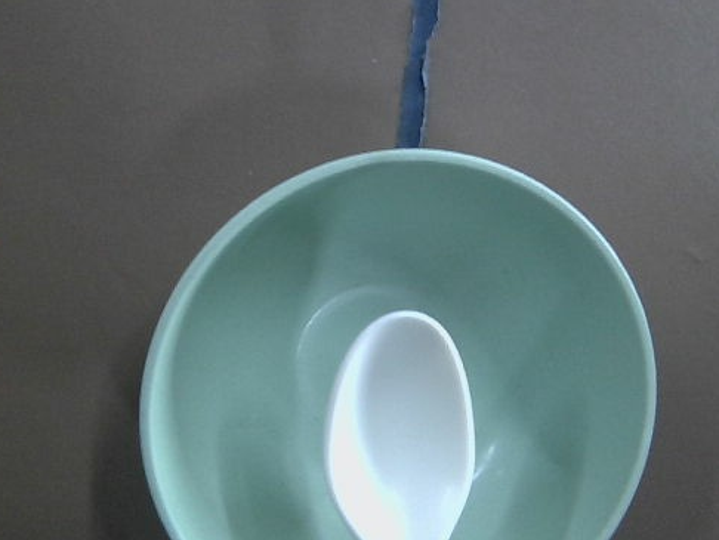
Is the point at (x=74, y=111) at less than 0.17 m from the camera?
No.

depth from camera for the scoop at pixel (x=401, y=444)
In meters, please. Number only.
0.170

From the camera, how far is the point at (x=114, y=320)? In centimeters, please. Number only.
22.1

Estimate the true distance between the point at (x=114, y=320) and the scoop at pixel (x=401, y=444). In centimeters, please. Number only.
10.6

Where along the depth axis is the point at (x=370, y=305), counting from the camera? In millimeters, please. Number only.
225

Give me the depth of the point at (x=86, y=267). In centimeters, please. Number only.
21.8

